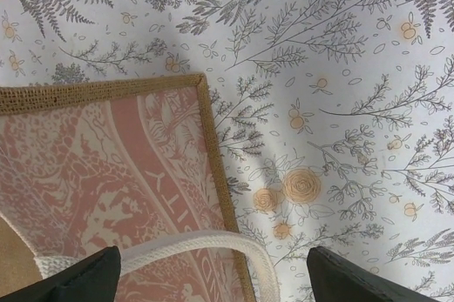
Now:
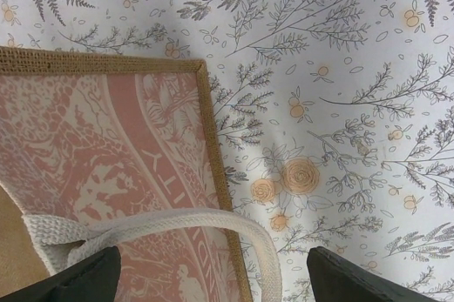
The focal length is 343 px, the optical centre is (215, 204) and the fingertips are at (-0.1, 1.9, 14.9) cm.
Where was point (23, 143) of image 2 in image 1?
[32, 180]
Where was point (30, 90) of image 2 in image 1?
[37, 126]
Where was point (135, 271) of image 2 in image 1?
[141, 296]
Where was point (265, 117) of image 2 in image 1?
[265, 128]
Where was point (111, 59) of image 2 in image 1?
[114, 85]
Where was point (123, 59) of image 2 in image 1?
[125, 83]
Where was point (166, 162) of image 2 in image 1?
[169, 181]
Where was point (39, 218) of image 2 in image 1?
[50, 260]
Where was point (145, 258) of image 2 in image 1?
[151, 281]
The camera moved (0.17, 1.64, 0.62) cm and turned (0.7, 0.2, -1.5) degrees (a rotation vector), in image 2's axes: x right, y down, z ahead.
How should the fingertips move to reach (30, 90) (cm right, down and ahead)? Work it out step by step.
In image 1: (37, 126)
Lens distortion: small
Corrected for the turn = (37, 126) rotated by (-0.7, -0.2, 1.5) degrees = (38, 126)
Parallax in y = 126 − 90 = 36 px
Pixels from centre = 126 − 204 = -78 px
Depth = (focal length × move down − pixels from centre × move ahead) / parallax = (343 × 1.64 − (-78) × 0.62) / 36 = (562.52 − (-48.36)) / 36 = 610.88 / 36 = 17.0 cm
Right of the camera = (x − centre x) × depth / focal length = (30 − 215) × 17.0 / 343 = -9.2 cm
Down from the camera = (y − centre y) × depth / focal length = (90 − 204) × 17.0 / 343 = -5.7 cm
Offset = (right, down, depth) − fingertips = (-9.2, -5.7, 17.0) − (-0.1, 1.9, 14.9) = (-9.1, -7.6, 2.1) cm
Between the fingers? no
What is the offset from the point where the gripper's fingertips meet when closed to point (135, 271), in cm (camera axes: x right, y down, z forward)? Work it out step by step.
In image 1: (141, 296)
Lens distortion: small
Corrected for the turn = (141, 296) rotated by (-0.7, -0.2, 1.5) degrees = (137, 299)
Parallax in y = 299 − 271 = 28 px
Pixels from centre = 299 − 204 = 95 px
Depth = (focal length × move down − pixels from centre × move ahead) / parallax = (343 × 1.64 − 95 × 0.62) / 28 = (562.52 − 58.9) / 28 = 503.62 / 28 = 18.0 cm
Right of the camera = (x − centre x) × depth / focal length = (135 − 215) × 18.0 / 343 = -4.2 cm
Down from the camera = (y − centre y) × depth / focal length = (271 − 204) × 18.0 / 343 = 3.5 cm
Offset = (right, down, depth) − fingertips = (-4.2, 3.5, 18.0) − (-0.1, 1.9, 14.9) = (-4.1, 1.6, 3.1) cm
Between the fingers? no
